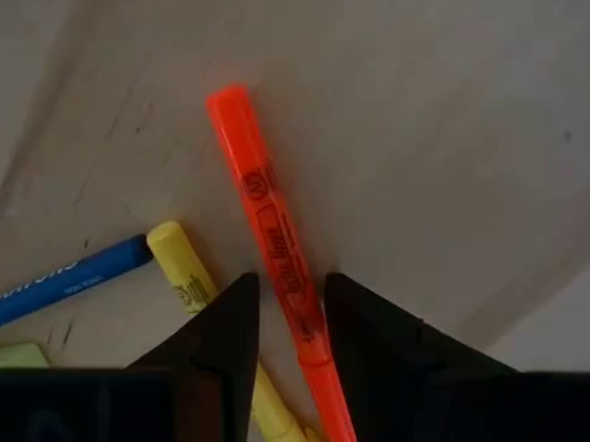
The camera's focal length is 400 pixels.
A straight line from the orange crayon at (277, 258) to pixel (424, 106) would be 2 inches long.
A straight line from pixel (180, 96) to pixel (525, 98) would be 3 inches long.
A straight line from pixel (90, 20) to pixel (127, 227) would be 2 inches long.
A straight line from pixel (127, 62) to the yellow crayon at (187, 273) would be 2 inches long.
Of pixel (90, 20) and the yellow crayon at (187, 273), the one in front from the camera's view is pixel (90, 20).
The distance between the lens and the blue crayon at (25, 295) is 4 inches.
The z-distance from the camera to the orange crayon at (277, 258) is 4 inches.
